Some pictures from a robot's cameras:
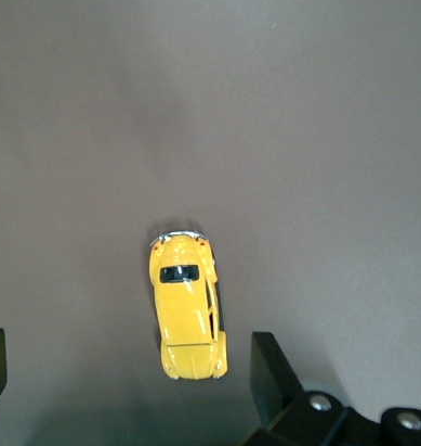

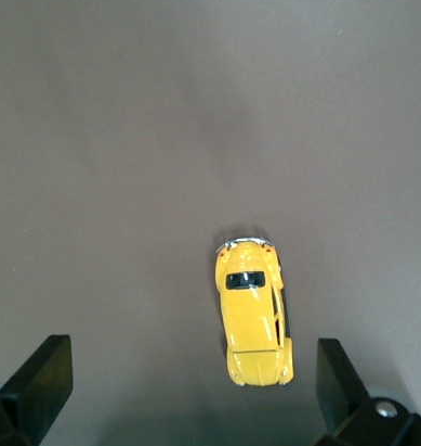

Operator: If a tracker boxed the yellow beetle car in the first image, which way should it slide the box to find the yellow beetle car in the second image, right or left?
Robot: right
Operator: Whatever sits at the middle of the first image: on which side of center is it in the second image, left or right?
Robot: right
